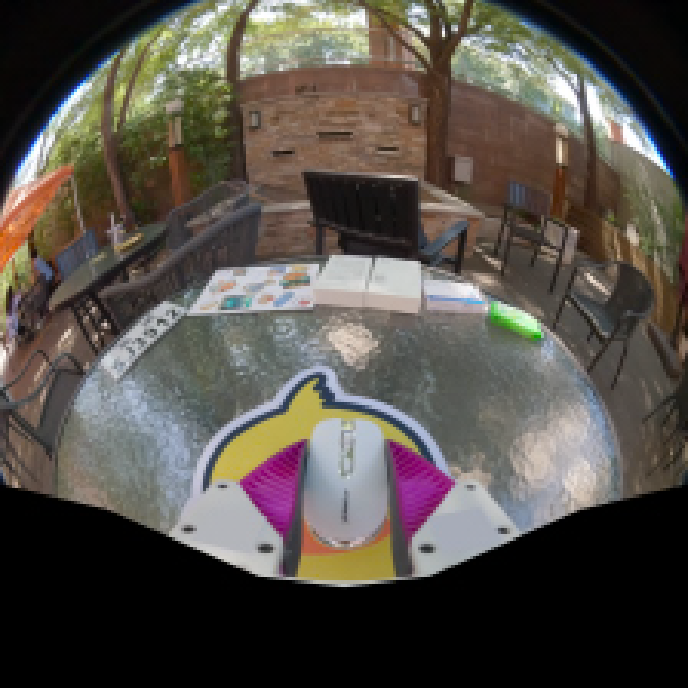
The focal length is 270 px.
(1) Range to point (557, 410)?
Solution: Roughly 23.5 centimetres from the viewpoint.
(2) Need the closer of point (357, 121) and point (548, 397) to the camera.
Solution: Point (548, 397) is in front.
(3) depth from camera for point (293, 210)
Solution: I'd say 195.4 centimetres.
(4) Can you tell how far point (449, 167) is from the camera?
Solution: Depth: 324.2 centimetres.
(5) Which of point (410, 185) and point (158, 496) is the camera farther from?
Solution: Point (410, 185) sits farther back.
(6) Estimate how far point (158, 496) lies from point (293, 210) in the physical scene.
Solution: Straight line: 216.9 centimetres.
